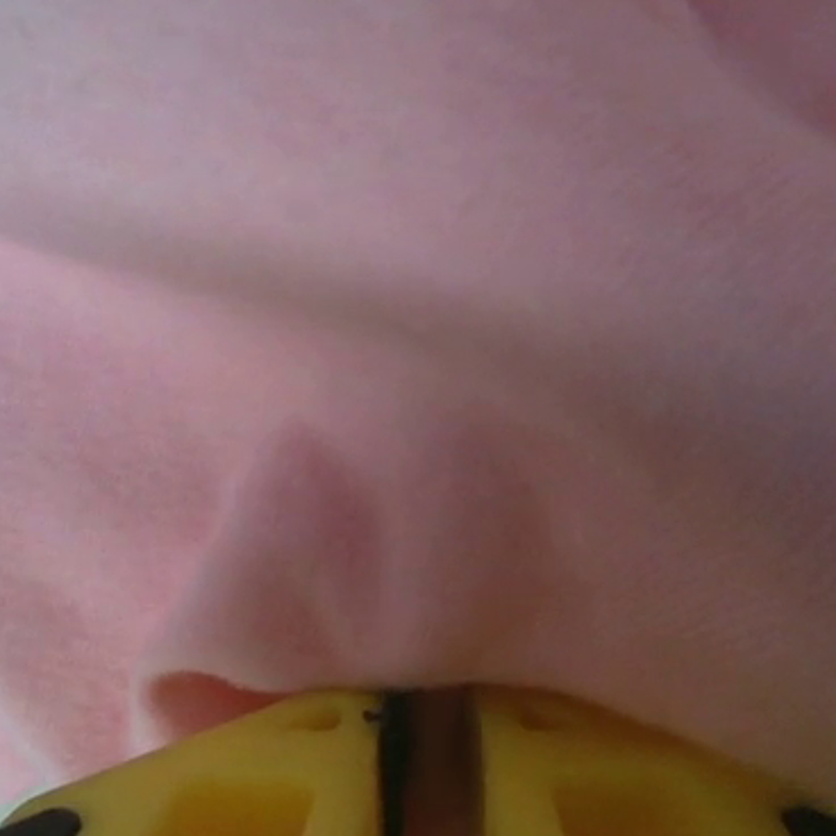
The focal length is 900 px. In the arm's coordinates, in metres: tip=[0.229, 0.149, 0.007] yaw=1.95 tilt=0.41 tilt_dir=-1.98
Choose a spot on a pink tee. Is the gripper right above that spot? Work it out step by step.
Pink tee: at (385, 232)
Where the gripper would land: (433, 715)
Gap right in the picture ≈ -0.003 m
Gap up in the picture ≈ 0.050 m
Picture right, in the arm's axes = (cos(yaw), sin(yaw)) = (cos(1.95), sin(1.95)) = (-0.370, 0.929)
Picture up, in the arm's axes = (-sin(yaw), cos(yaw)) = (-0.929, -0.370)
Move = gap right × picture right + gap up × picture up = -0.003 × (-0.370, 0.929) + 0.050 × (-0.929, -0.370) = (-0.045, -0.021) m
New position = tip + move = (0.229, 0.149) + (-0.045, -0.021) = (0.184, 0.128) m
Length of the move = √((-0.045)² + (-0.021)²) = 0.050 m
Lined up (within 0.02 m)? 0.050 ≥ 0.02, so no
